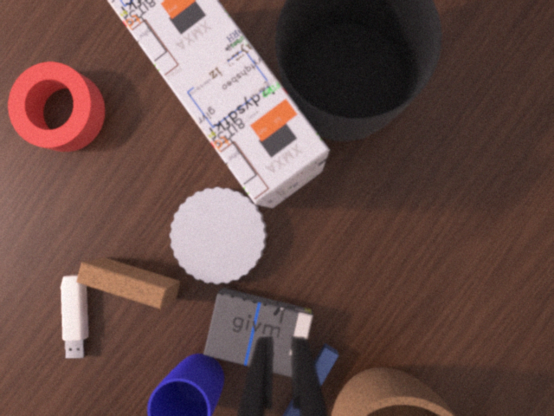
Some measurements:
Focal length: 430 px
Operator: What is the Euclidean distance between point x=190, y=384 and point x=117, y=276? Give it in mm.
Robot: 85 mm
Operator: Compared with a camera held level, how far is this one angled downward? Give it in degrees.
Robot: 86 degrees
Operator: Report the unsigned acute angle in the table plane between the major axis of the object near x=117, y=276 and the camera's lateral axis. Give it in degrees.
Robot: 16 degrees
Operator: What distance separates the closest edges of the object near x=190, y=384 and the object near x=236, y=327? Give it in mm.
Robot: 5 mm
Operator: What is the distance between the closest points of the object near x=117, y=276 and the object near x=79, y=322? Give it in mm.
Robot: 9 mm
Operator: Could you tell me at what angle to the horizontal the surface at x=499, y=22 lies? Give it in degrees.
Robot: 0 degrees
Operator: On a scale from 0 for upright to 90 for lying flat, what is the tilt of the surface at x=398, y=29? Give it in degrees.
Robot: 3 degrees
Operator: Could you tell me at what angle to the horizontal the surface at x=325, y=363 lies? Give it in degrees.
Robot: 0 degrees
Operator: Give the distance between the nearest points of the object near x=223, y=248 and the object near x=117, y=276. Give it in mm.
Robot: 10 mm
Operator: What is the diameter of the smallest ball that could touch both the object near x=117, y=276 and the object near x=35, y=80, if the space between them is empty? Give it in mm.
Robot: 74 mm
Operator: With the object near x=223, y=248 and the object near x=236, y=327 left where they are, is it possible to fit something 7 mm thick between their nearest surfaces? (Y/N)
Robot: N
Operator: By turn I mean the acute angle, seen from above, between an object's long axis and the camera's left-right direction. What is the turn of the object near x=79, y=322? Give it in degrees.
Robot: 87 degrees
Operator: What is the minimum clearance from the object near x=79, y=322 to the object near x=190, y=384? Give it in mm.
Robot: 59 mm
